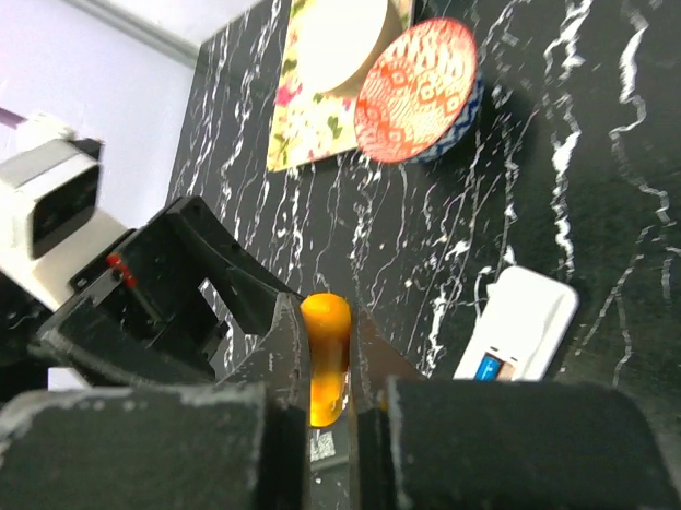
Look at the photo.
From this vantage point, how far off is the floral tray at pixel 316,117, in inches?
20.2 in
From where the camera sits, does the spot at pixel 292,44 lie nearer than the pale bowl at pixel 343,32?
No
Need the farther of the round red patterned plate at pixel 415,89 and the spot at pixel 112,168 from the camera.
The spot at pixel 112,168
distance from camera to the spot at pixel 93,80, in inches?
29.8 in
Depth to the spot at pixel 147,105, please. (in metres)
0.820 m
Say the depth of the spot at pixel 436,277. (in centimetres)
35.1 cm
